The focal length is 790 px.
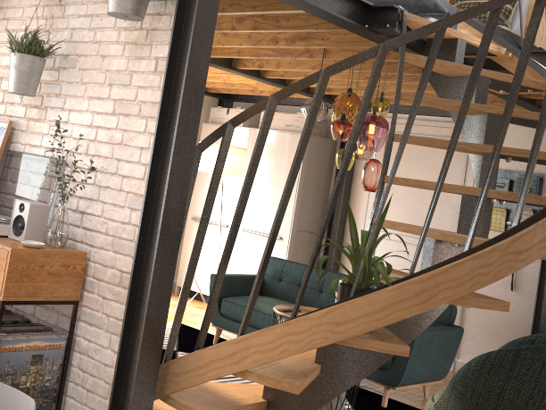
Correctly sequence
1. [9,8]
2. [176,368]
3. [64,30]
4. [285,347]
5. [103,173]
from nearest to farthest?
[285,347], [176,368], [103,173], [64,30], [9,8]

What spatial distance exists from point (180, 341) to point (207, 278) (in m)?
2.17

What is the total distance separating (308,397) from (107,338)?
95cm

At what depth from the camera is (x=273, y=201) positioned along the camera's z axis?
8.41m

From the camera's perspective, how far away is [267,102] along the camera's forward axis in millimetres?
3407

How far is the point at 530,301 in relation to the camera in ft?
24.0

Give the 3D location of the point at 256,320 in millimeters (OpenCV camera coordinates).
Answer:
(-140, 924, 6536)

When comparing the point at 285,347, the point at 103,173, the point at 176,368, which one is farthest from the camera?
the point at 103,173

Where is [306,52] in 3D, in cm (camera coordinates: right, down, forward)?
(25, -112, 580)

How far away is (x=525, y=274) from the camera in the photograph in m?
7.35

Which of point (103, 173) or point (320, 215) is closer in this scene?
point (103, 173)

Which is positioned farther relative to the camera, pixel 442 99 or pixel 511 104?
pixel 442 99

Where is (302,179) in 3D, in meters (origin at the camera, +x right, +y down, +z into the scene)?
(0.31, -0.26, 8.27)

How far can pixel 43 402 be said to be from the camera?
3.70 meters

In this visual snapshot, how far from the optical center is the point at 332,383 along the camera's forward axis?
12.1 ft

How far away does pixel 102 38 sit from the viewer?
3.87 meters

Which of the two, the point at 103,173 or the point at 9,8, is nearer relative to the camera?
the point at 103,173

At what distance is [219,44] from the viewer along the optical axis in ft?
19.1

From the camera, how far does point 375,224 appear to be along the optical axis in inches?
128

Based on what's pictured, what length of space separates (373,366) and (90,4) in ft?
7.38

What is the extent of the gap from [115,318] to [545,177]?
488cm

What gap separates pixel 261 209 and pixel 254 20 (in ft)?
12.1

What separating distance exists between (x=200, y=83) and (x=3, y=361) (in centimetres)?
150
